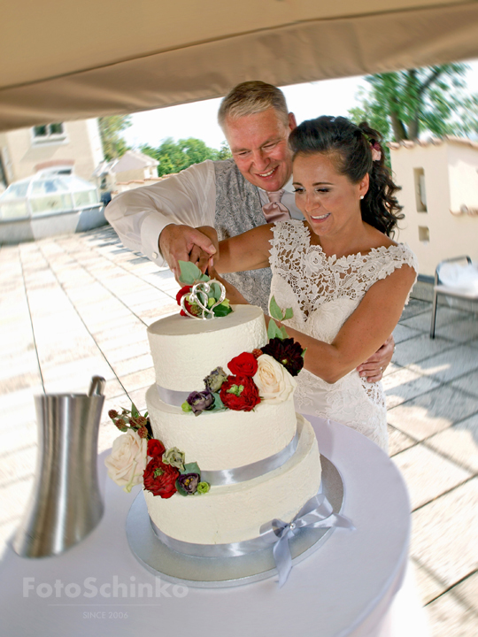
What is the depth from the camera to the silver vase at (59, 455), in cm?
98.8
